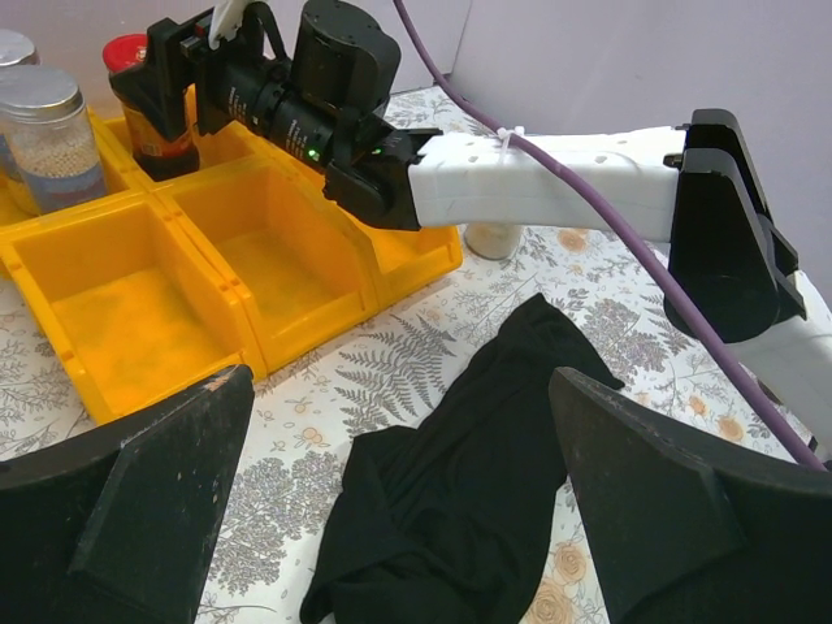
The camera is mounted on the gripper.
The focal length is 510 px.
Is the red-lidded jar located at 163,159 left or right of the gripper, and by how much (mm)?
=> left: 234
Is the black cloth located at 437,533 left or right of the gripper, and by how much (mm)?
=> right: 24
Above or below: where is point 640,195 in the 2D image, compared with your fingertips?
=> above
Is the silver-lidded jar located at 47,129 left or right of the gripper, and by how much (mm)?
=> left: 262
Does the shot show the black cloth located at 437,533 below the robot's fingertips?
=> yes
